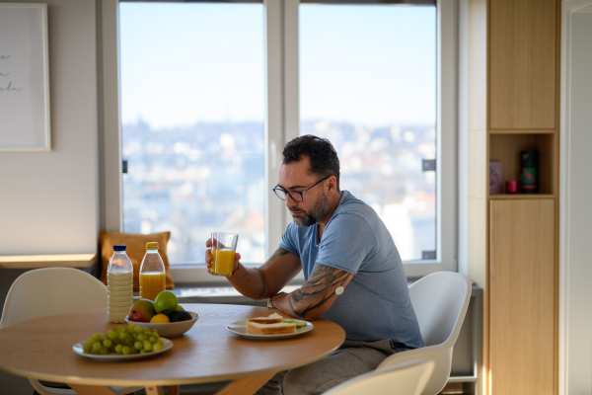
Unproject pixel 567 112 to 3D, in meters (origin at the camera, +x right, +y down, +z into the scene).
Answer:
(1.43, -0.45, 2.85)

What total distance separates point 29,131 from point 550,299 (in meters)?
2.94

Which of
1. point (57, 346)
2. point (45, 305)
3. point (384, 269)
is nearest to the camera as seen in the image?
point (57, 346)

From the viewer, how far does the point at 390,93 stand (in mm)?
3281

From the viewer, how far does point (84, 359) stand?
136 cm

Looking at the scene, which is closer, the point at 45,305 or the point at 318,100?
the point at 45,305

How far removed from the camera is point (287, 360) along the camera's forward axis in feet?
4.45

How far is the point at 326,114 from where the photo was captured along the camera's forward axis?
324 centimetres

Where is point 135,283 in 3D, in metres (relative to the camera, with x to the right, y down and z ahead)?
(-0.85, 0.46, 2.87)

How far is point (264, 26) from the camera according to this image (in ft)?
10.3

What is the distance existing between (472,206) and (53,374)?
244 centimetres

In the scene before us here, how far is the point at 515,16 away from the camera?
287cm

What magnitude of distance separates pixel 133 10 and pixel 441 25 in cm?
181

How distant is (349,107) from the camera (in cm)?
326

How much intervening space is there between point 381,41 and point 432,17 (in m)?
0.35

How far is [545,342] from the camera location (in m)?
2.91

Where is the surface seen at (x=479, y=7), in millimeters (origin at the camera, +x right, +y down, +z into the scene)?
(1002, -1040, 2953)

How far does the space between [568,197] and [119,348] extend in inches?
96.3

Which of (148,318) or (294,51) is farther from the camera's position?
(294,51)

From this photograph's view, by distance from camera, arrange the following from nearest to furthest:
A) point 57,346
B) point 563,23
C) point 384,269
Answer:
point 57,346
point 384,269
point 563,23

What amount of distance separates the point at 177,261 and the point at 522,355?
2.00m

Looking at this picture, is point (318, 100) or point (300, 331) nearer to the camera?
point (300, 331)

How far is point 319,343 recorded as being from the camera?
152 cm
